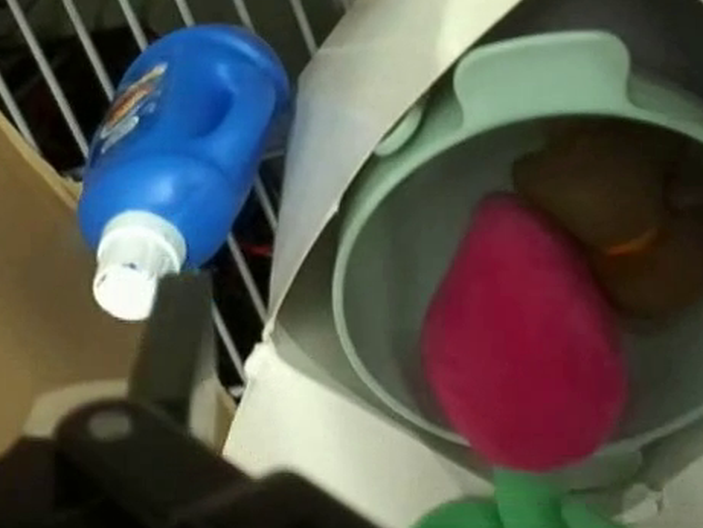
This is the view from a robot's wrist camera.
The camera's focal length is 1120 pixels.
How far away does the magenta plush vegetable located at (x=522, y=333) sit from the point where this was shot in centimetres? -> I'd estimate 29.6 centimeters.
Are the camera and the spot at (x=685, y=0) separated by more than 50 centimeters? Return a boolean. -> false
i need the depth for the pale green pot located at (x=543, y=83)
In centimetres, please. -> Around 25.5 centimeters.
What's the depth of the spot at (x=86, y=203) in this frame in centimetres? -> 34.6 centimeters.
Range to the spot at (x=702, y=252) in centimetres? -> 29.6 centimeters, roughly.
